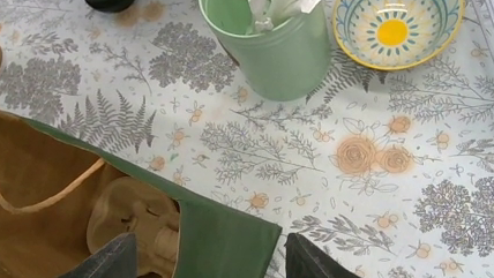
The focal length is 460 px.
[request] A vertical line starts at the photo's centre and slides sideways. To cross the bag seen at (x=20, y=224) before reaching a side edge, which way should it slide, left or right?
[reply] left
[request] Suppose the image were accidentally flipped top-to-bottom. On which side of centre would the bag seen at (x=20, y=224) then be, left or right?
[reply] left
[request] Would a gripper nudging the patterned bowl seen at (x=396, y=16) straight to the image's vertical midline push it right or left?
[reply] left
